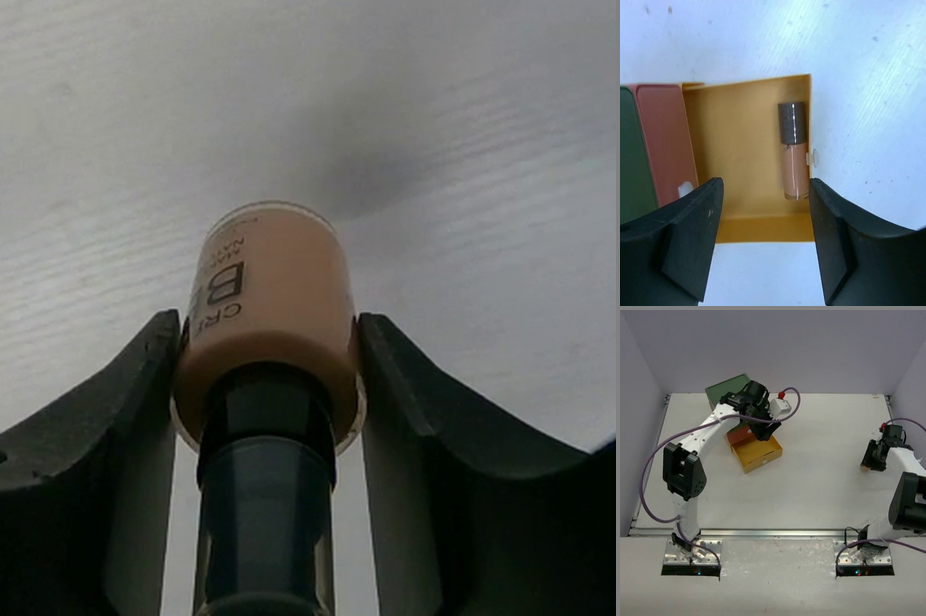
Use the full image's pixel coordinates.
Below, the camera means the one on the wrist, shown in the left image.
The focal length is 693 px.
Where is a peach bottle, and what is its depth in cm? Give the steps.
Pixel: (265, 279)
Edges: (188, 324), (353, 329)
Apparent size = √((353 - 188)² + (329 - 324)²) = 165 px
Real size ≈ 3.0 cm
Depth = focal length × real size / apparent size = 693 × 3.0 / 165 = 12.6 cm
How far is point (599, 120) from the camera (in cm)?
18.4
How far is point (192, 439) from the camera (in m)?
0.121
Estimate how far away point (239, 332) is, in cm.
11.4
